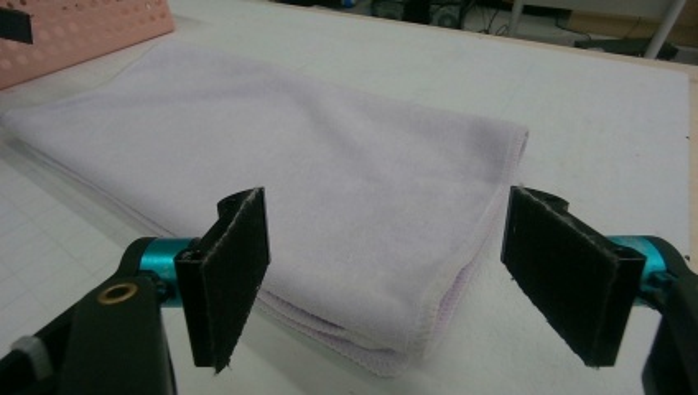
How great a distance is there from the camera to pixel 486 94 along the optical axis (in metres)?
0.314

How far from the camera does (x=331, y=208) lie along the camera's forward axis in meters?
0.219

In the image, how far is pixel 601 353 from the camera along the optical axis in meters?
0.070

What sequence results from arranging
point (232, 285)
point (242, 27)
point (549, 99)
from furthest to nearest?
1. point (242, 27)
2. point (549, 99)
3. point (232, 285)

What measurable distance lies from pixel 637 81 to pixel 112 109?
47.1 centimetres

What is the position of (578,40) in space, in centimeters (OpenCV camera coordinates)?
(129.8, -88.5, 200.3)

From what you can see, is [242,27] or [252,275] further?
[242,27]

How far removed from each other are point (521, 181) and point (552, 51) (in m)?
0.230

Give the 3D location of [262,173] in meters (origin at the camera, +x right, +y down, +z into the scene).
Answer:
(-0.059, -0.016, 0.246)

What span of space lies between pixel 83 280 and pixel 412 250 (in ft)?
0.571

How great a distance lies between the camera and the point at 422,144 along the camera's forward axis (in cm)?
25.6

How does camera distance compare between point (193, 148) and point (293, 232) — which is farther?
point (193, 148)

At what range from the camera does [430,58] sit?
0.375 metres

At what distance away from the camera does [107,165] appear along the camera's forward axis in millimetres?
261

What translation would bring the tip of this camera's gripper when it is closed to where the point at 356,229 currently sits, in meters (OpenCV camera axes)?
(-0.004, 0.012, 0.092)

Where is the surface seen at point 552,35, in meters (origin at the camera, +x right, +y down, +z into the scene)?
(1.210, -0.961, 2.111)

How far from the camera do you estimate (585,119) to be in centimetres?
27.8

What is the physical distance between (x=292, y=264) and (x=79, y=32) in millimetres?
421

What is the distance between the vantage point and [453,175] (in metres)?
0.234

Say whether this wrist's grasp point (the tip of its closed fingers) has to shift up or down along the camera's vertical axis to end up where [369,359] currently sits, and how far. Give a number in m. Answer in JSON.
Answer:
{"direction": "down", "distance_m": 0.062}

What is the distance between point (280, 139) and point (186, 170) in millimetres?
71

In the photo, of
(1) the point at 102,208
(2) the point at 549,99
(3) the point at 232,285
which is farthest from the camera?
(2) the point at 549,99

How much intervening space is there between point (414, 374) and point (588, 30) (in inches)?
101.18

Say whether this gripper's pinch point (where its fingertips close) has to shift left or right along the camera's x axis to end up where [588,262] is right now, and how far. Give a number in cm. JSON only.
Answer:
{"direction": "right", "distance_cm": 3.9}

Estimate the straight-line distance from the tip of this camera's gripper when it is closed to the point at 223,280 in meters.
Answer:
0.052

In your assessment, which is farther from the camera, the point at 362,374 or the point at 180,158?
the point at 180,158

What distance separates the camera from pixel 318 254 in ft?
0.626
